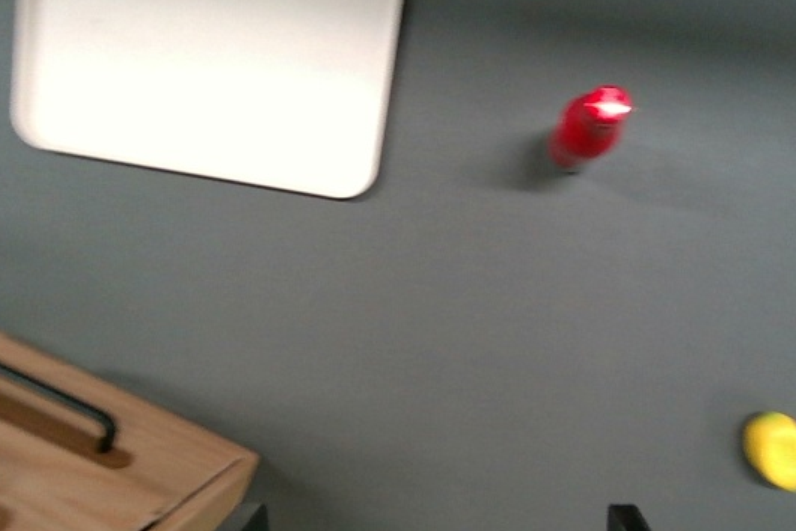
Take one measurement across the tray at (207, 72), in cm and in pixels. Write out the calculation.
True size ≈ 39.2 cm
Opposite edges: (12, 59), (391, 80)
Size in pixels = √((391 − 12)² + (80 − 59)²) = 380 px
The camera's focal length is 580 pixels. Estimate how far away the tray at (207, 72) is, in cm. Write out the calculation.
Depth = focal length × true size / size in pixels = 580 × 39.2 / 380 = 59.8 cm
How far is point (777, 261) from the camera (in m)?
0.59
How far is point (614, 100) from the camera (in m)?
0.41
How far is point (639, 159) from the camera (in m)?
0.59
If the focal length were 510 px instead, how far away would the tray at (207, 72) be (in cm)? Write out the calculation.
Depth = focal length × true size / size in pixels = 510 × 39.2 / 380 = 52.6 cm
